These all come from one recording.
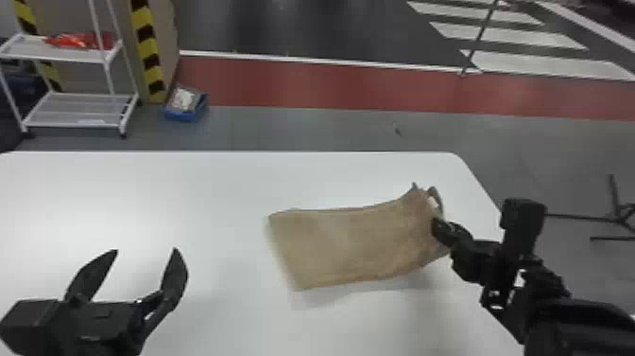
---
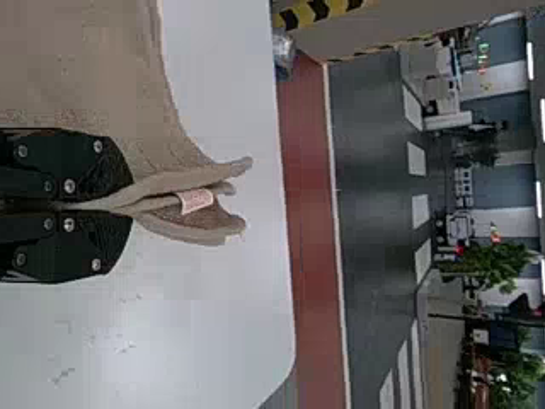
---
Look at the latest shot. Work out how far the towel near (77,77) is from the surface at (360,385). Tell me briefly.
roughly 3.75 m

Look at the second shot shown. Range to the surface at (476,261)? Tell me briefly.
Depth: 7.83 m.

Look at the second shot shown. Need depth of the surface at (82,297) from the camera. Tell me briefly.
It's 0.24 m away.

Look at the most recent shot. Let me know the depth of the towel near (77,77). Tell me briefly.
Depth: 0.24 m.

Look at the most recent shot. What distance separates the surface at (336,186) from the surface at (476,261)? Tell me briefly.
6.08 m or so.

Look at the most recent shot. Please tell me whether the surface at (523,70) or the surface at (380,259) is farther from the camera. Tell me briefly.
The surface at (523,70), I'd say.

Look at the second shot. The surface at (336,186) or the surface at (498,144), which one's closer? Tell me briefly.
The surface at (336,186) sits closer.

